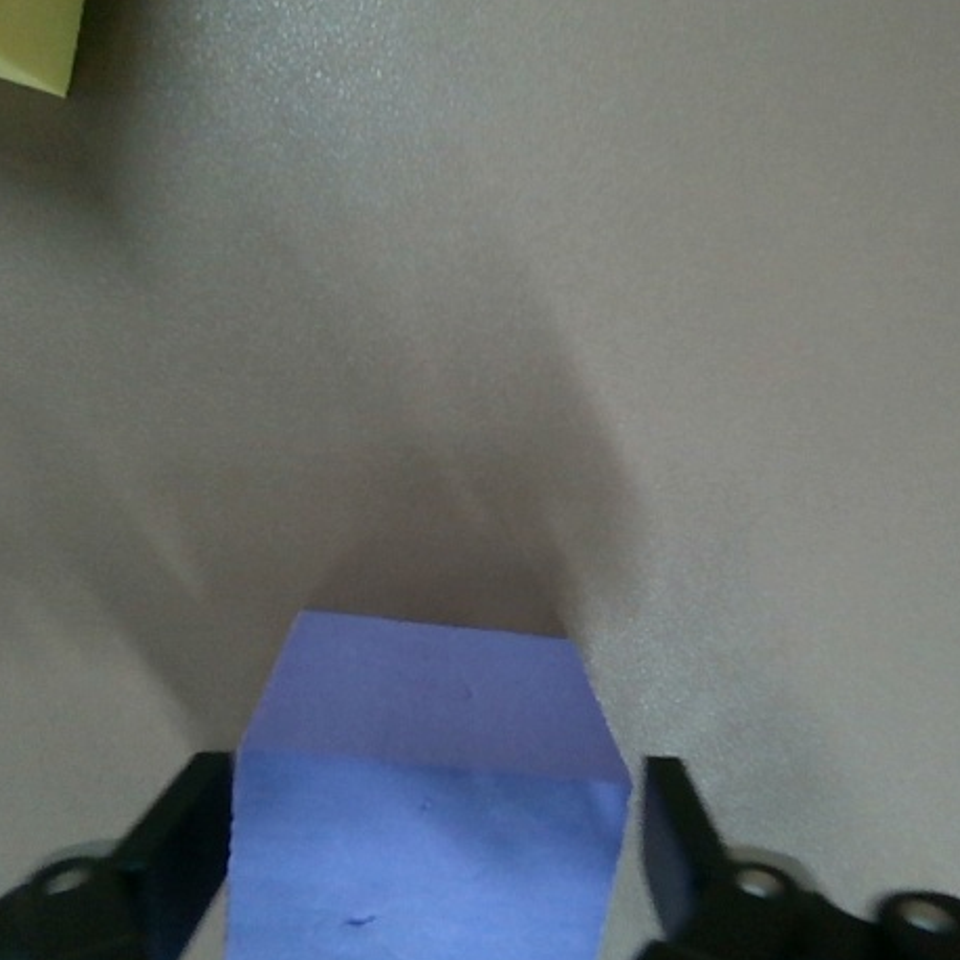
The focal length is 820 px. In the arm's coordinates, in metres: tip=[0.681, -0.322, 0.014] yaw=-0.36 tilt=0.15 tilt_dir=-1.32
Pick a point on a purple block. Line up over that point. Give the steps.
Purple block: pixel (432, 831)
Where the gripper would land: (437, 812)
Offset right in the picture ≈ -0.001 m
Offset up in the picture ≈ 0.022 m (as if seen from straight overhead; perspective puts the point's pixel below the landing spot)
Picture right, in the arm's axes = (cos(yaw), sin(yaw)) = (cos(-0.36), sin(-0.36)) = (0.936, -0.352)
Picture up, in the arm's axes = (-sin(yaw), cos(yaw)) = (0.352, 0.936)
Move = offset right · picture right + offset up · picture up = -0.001 · (0.936, -0.352) + 0.022 · (0.352, 0.936) = (0.007, 0.021) m
Goal = tip + move = (0.681, -0.322) + (0.007, 0.021) = (0.688, -0.301) m
Length of the move = √(0.007² + 0.021²) = 0.022 m
Lined up before the move (within 0.02 m)? 0.022 ≥ 0.02, so no
